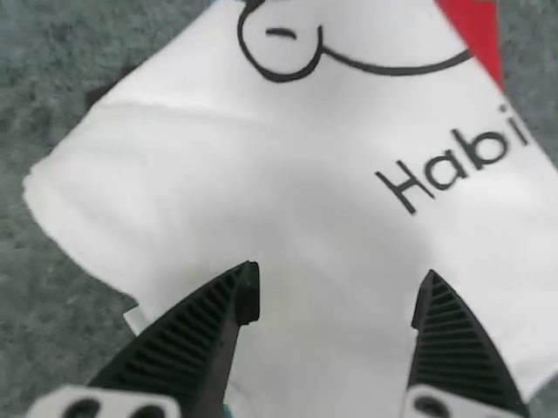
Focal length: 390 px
Along the viewing axis, point (x=72, y=123) lies beyond point (x=378, y=273) by 1.7 inches.
The depth of point (x=207, y=108) is 5.4 inches.
From where the picture was taken, point (x=502, y=323) is about 5.7 inches away.
Point (x=229, y=241) sits 5.4 inches from the camera.
The range from the camera to point (x=181, y=284) is 5.3 inches.
